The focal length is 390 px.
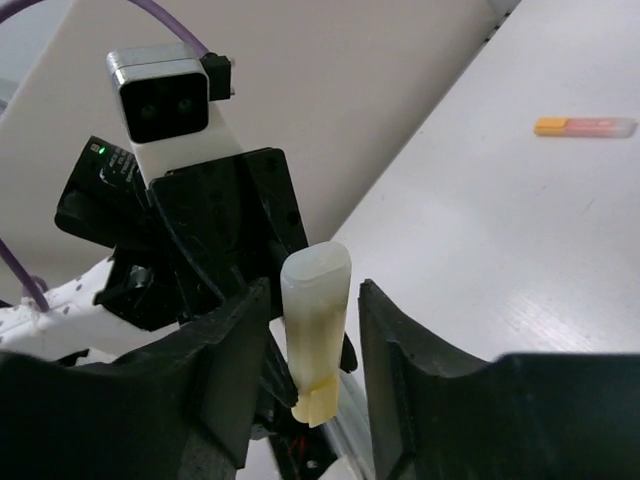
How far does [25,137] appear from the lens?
0.582 m

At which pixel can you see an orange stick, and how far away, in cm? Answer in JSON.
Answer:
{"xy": [585, 126], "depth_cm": 50.0}

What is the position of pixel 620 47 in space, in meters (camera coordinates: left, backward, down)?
(-0.395, -0.526, -0.257)

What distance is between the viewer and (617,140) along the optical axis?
1.542 feet

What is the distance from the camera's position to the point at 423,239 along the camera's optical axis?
0.621 meters

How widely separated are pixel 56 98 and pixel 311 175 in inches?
16.97

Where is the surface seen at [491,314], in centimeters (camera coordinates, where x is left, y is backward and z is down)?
(-20.1, -48.4, 9.6)

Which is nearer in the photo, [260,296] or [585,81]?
[260,296]

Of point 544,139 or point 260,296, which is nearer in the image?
point 260,296

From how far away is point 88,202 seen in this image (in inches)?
9.63

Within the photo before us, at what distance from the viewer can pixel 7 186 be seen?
601 millimetres

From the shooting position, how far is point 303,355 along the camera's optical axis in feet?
0.490

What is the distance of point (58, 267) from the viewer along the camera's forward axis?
680mm

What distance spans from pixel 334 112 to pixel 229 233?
0.583 m

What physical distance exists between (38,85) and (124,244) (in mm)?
467

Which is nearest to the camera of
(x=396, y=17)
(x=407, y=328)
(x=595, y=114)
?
(x=407, y=328)

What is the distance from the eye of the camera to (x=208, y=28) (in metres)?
0.609

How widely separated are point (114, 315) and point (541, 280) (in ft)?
1.478
